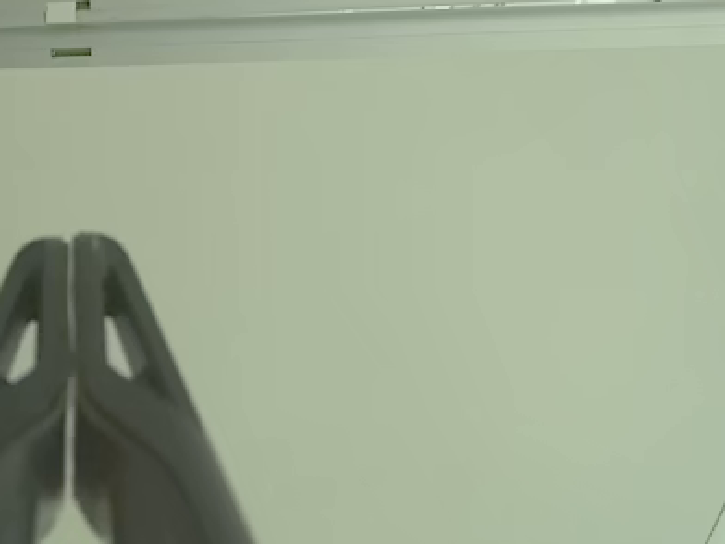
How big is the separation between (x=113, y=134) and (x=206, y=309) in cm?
21.0

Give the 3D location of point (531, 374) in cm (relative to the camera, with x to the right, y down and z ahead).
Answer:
(15.6, 9.9, 99.8)

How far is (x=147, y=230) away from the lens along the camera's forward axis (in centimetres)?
82.3

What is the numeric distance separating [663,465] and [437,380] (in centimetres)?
27.2

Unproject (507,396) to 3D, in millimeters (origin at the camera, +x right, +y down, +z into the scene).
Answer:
(136, 124, 1011)

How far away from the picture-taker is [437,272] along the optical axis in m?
0.908

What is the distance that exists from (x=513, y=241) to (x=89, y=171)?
0.388 m

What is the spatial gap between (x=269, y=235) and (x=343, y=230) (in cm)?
6.6

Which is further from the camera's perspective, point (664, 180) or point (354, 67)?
point (664, 180)

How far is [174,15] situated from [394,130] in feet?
0.709

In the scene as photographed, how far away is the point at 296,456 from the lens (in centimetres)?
101.2

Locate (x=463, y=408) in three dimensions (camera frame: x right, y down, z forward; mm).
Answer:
(95, 137, 1011)

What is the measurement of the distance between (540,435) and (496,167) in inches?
12.91

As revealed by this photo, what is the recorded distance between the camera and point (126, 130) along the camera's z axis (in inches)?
30.08

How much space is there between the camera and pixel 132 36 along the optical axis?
28.05 inches

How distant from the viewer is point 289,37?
73.8cm

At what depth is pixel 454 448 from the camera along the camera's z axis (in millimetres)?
1043

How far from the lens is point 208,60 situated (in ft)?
2.413

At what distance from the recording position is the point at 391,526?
1.097 m
